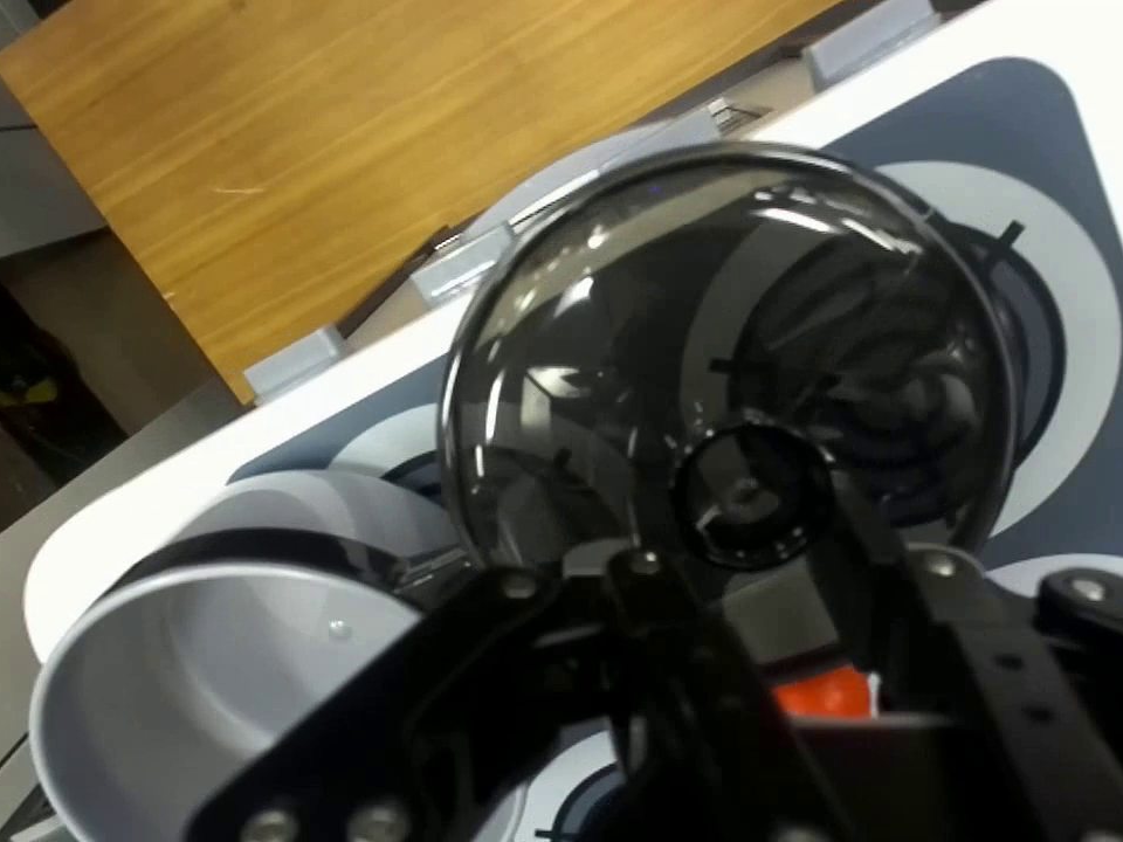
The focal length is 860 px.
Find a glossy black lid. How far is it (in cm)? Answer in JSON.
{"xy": [728, 340], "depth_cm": 16.3}
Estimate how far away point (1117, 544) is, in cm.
24.8
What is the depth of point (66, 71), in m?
0.685
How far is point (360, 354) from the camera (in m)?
0.227
